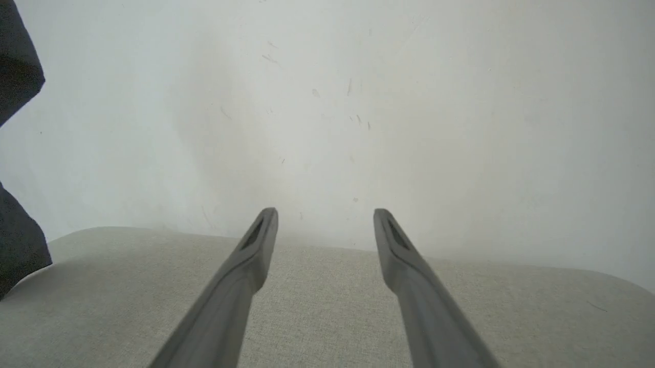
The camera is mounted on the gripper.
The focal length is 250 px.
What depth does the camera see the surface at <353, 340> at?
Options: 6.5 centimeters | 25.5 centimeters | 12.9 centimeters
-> 25.5 centimeters
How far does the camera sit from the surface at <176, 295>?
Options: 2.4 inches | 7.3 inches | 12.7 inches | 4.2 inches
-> 12.7 inches
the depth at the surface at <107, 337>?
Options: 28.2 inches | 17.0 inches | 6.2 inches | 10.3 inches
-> 10.3 inches
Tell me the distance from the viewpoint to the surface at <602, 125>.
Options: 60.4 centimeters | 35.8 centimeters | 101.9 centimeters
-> 35.8 centimeters
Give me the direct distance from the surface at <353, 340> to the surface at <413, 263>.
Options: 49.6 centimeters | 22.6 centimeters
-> 22.6 centimeters
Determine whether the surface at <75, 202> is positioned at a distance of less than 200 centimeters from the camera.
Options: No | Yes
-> Yes
